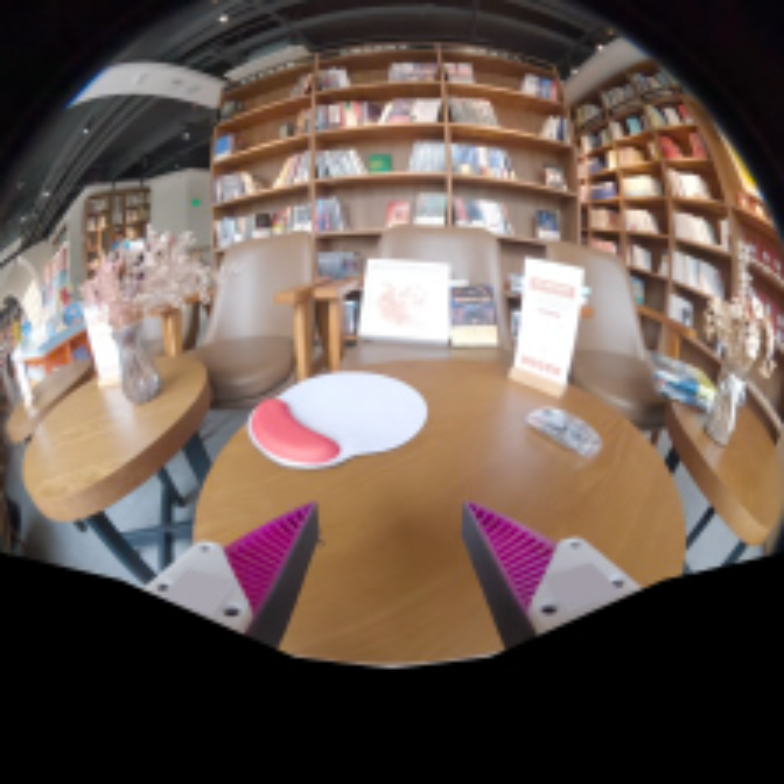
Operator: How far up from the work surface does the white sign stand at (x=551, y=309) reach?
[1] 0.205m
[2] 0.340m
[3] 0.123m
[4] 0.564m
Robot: [1]
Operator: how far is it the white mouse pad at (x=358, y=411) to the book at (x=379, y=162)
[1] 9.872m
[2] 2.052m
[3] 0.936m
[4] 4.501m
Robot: [2]
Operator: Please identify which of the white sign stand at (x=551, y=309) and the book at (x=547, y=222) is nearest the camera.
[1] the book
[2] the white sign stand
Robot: [2]
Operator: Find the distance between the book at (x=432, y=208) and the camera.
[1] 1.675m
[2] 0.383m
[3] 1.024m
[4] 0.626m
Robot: [1]
